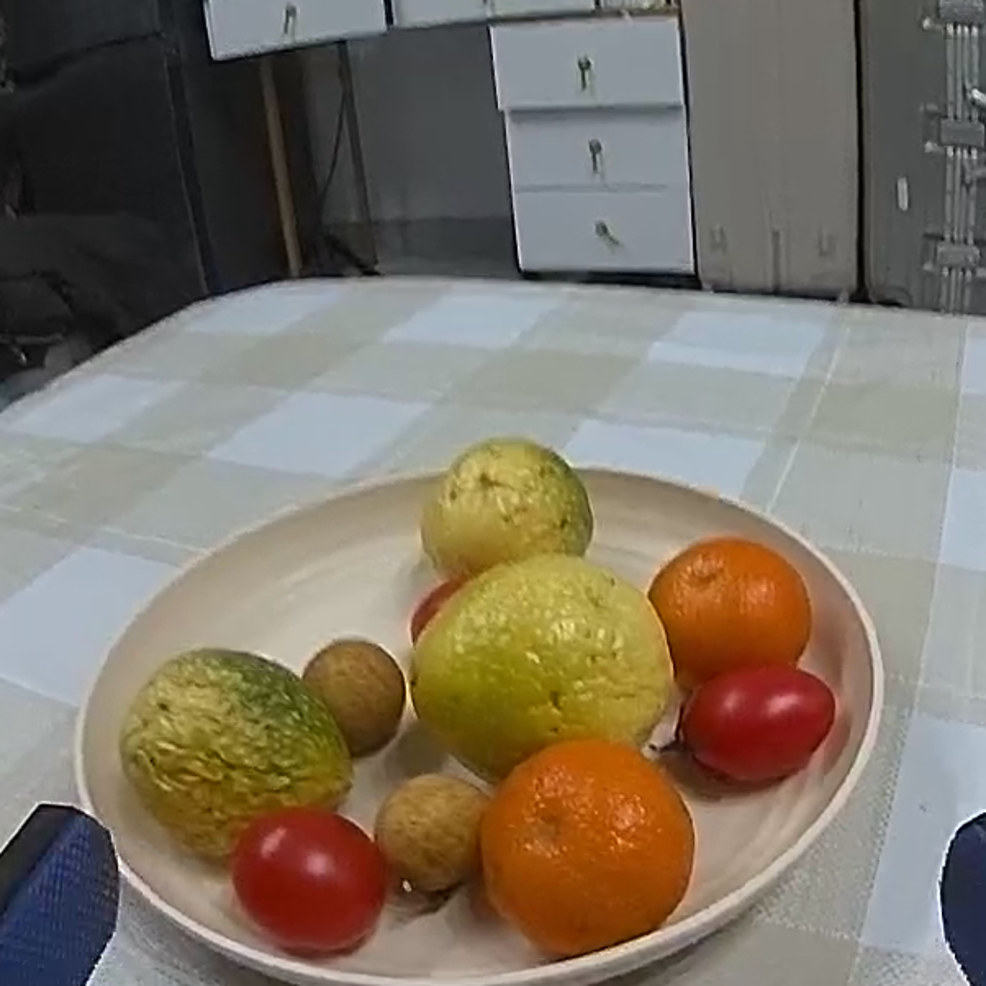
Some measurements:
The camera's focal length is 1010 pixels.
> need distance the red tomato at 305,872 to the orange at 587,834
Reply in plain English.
I get 56 millimetres.
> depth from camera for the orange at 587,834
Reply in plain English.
The orange at 587,834 sits about 174 millimetres away.
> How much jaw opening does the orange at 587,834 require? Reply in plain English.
40 millimetres, roughly.
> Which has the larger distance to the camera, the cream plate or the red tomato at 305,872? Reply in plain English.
The cream plate is deeper.
